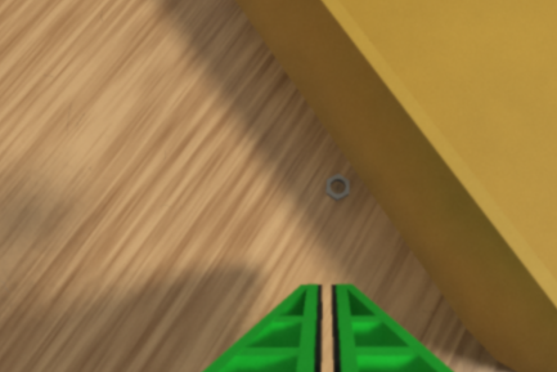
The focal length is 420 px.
Quick one: lateral offset from the jaws to the point at [503, 0], in metres? A rough figure will do. Answer in JSON. Positive means left. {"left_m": -0.09}
How far sideways must you move the gripper to be aligned with the point at [223, 174], in metres? A rough figure will do. Answer in JSON. Count left as positive. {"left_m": 0.05}
How much does the wrist need to advance for the fingertips to be even with the nut, in metres? A rough figure will do. Answer in JSON. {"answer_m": 0.07}
